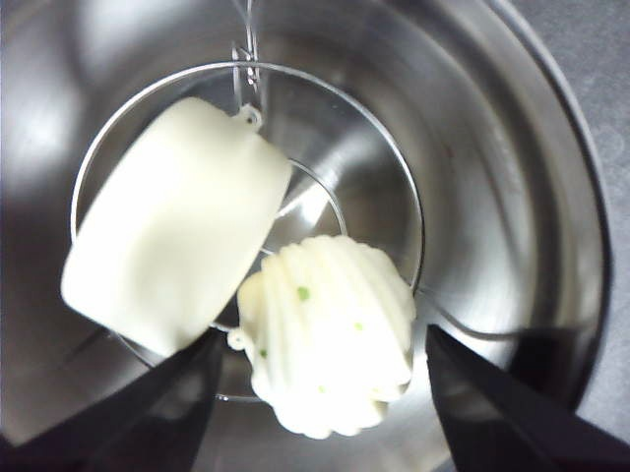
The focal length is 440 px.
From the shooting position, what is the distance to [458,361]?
99 millimetres

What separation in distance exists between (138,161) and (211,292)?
34mm

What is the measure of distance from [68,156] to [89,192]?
16 millimetres

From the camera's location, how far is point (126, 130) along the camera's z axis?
17.5 cm

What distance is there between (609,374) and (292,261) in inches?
8.73

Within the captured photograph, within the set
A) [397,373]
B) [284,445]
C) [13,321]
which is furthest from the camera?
[284,445]

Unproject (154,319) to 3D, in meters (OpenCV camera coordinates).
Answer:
(-0.038, 0.019, 0.100)

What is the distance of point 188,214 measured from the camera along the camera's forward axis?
0.328 feet

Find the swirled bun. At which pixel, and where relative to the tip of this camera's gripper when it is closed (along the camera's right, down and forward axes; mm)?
[331, 334], offset (1, -4, -9)

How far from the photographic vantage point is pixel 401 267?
198mm

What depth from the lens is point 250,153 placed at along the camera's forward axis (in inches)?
4.27

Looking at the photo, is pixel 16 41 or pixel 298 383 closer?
pixel 298 383

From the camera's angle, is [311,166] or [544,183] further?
[311,166]

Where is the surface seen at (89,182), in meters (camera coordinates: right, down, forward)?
(-0.093, -0.021, 0.177)

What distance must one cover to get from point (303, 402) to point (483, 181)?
0.377 feet

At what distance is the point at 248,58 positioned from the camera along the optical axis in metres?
0.17

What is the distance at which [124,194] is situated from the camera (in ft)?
0.32

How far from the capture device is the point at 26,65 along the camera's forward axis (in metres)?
0.15

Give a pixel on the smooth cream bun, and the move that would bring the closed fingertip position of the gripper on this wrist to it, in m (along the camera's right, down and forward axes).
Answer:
(172, 251), offset (-0.035, -0.026, -0.024)
